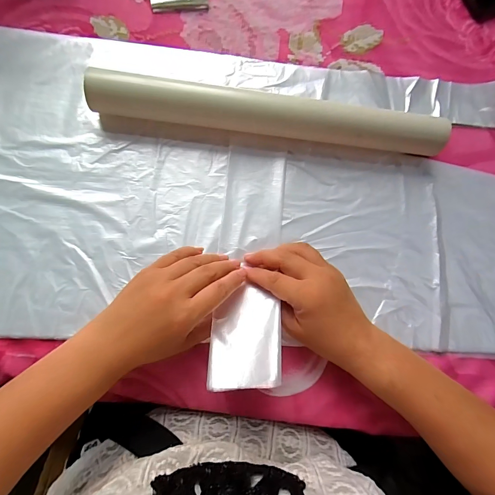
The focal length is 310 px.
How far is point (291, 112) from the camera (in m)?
0.291
